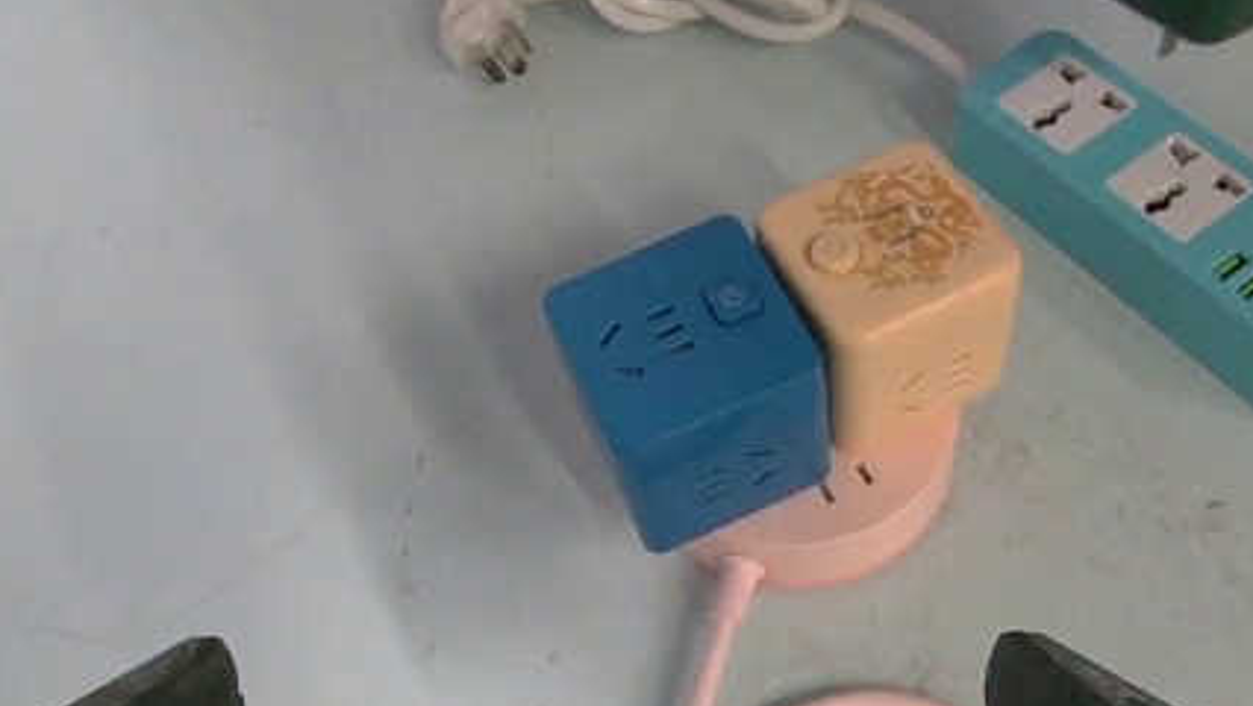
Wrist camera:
Along the image's vertical axis, the blue cube @ (686, 378) is displaced from the strip in this direction: down.
The photo shows the strip, relative to the beige cube @ (892, 275), on the right.
The side of the image the blue cube @ (686, 378) must move toward to reach the strip is the right.
